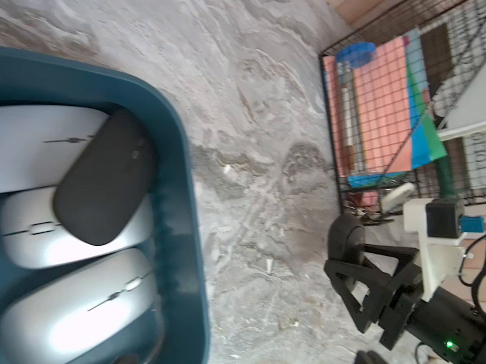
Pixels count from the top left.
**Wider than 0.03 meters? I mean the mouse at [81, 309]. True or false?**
true

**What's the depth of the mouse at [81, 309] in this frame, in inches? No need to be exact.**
approximately 8 inches

